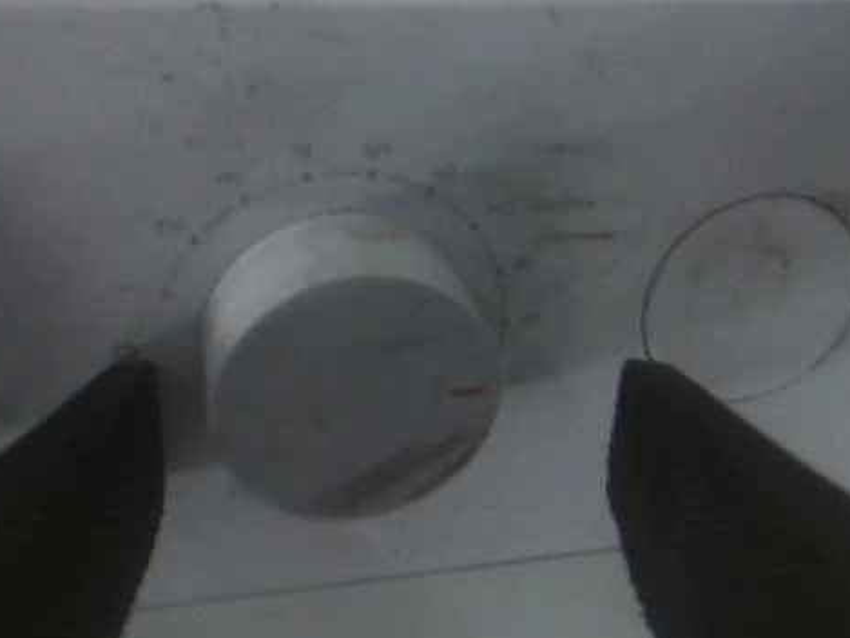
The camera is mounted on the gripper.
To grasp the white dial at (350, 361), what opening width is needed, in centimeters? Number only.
3.7
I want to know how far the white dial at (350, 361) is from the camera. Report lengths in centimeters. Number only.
10.9
